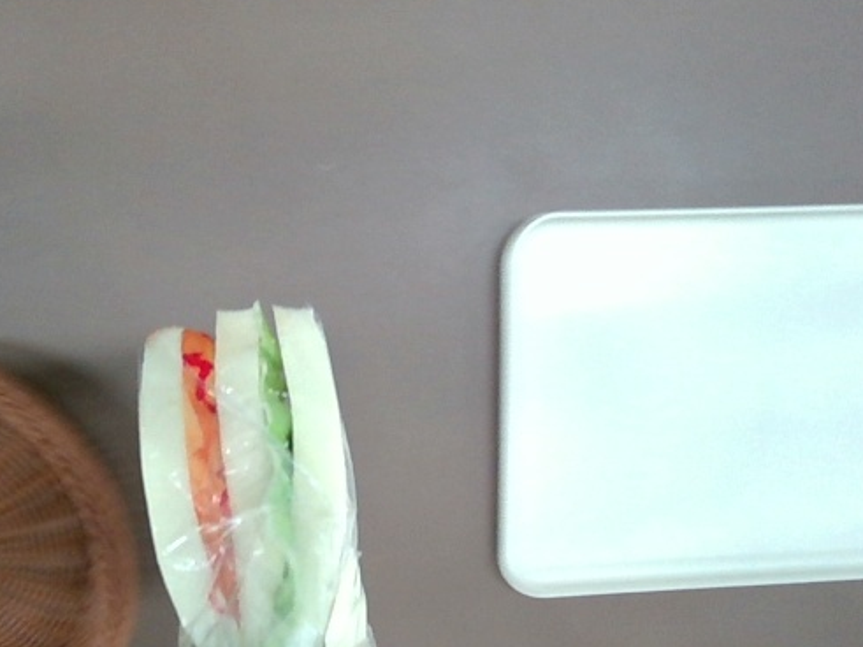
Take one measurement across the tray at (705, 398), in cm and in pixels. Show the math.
True size: about 27.1 cm
Edge pixels: (706, 210), (706, 588)
Apparent size = 588 - 210 = 378 px
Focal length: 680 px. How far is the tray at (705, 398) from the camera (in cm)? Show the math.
Distance from the camera = focal length * true size / apparent size = 680 * 27.1 / 378 = 48.8 cm
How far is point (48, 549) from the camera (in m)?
0.462
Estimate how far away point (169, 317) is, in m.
0.449
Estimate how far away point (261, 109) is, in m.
0.427
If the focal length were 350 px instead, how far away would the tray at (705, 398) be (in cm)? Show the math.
Distance from the camera = focal length * true size / apparent size = 350 * 27.1 / 378 = 25.1 cm
